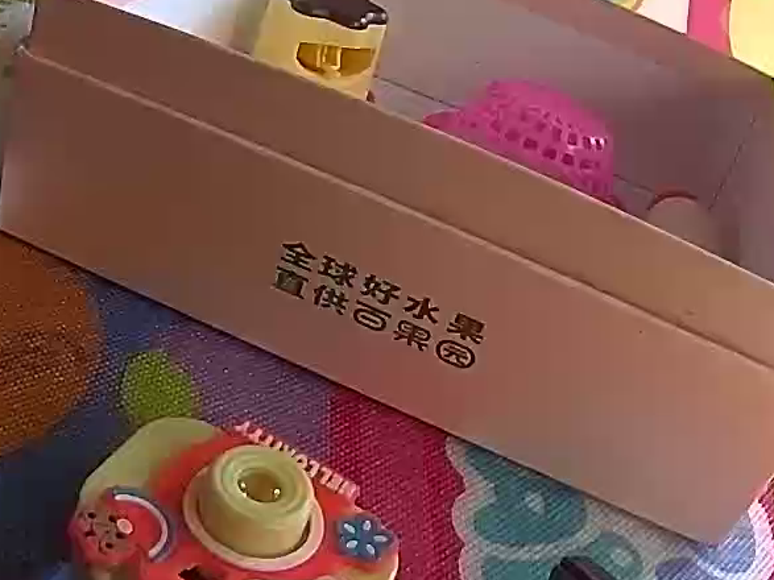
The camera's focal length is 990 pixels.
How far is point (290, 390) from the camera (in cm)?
22.8
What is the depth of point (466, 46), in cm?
36.4
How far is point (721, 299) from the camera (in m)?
0.190
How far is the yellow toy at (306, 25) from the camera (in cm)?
34.3
